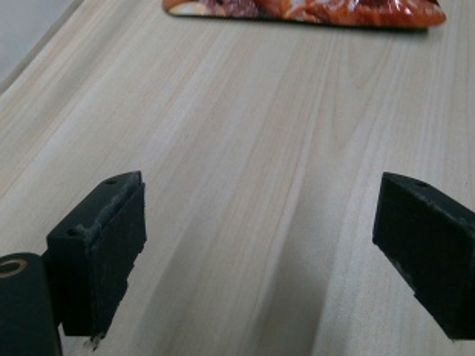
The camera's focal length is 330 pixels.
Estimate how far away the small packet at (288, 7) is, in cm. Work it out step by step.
Physical size: about 15.7 cm
Edges: (164, 7), (438, 7)
Size in pixels = 438 - 164 = 274 px
Depth = focal length * physical size / size in pixels = 330 * 15.7 / 274 = 18.9 cm
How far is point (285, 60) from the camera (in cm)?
17.7
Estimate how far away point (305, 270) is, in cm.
12.7
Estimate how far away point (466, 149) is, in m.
0.159
